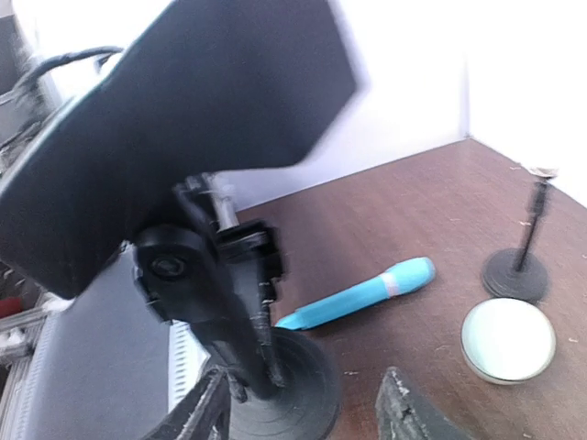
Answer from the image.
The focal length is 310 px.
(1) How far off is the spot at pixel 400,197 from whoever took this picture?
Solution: 628 millimeters
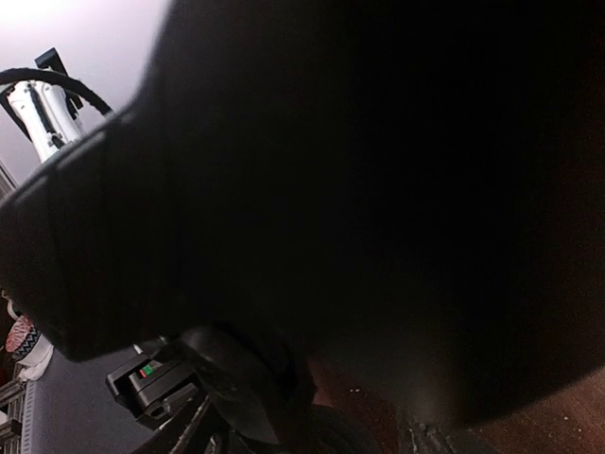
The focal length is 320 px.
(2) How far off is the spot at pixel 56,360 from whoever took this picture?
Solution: 481 millimeters
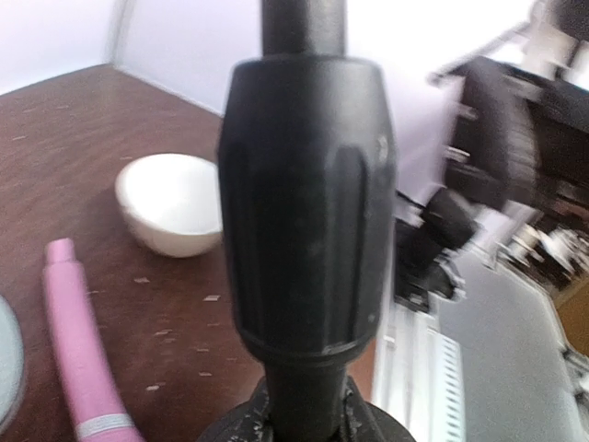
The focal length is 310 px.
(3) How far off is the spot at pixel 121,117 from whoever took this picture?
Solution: 422 millimeters
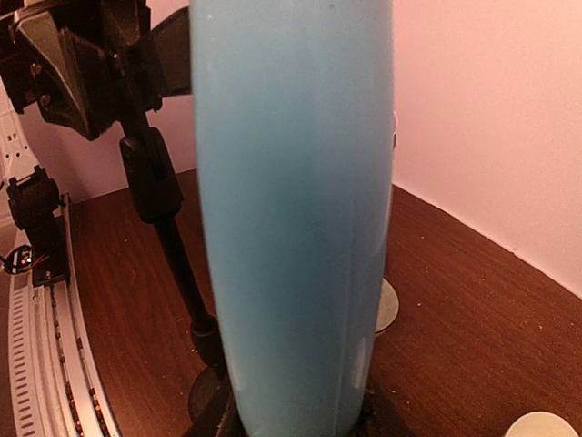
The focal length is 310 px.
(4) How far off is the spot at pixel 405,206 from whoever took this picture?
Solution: 654 millimeters
